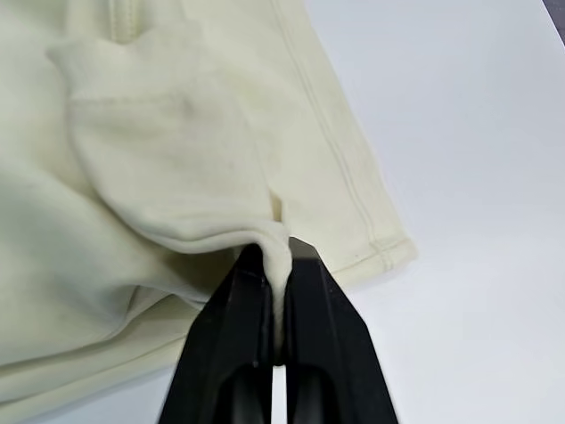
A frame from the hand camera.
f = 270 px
Of the two, the surface at (344, 170) and the surface at (266, 302), the farther is the surface at (344, 170).
In this image, the depth of the surface at (138, 355) is roughly nine centimetres.
Relative to the camera, the surface at (205, 162) sits at a depth of nine centimetres.
